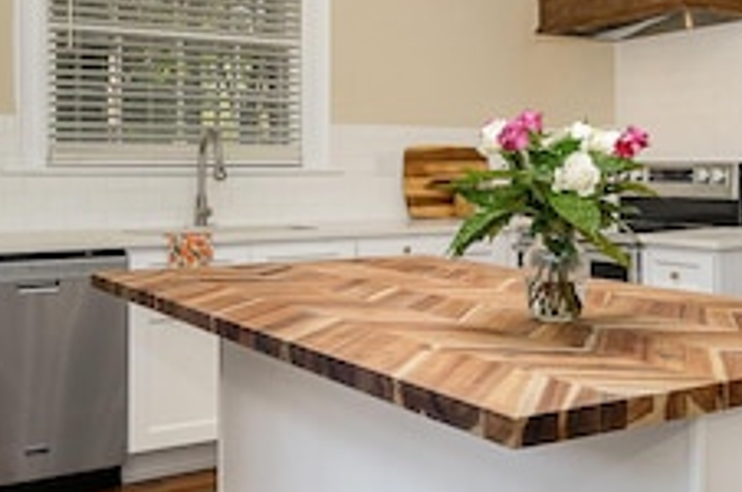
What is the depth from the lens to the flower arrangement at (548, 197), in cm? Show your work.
Edge pixels: (452, 187), (645, 187)
True size across the line of sight ≈ 32.5 cm
Size in pixels = 645 - 452 = 193 px
Focal length ≈ 1020 px
Distance = focal length · true size / size in pixels = 1020 · 32.5 / 193 = 171.8 cm
